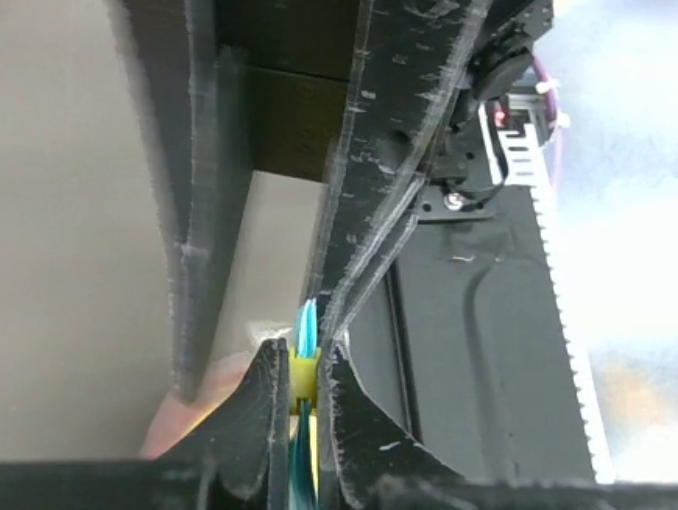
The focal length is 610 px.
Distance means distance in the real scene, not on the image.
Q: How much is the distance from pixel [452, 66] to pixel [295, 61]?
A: Close to 0.046 m.
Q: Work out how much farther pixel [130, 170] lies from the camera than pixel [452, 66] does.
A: Estimated 0.292 m.
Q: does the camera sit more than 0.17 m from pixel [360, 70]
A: No.
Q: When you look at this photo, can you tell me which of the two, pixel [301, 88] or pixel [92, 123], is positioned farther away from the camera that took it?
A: Pixel [92, 123], I'd say.
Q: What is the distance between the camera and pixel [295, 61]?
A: I'd estimate 0.150 m.
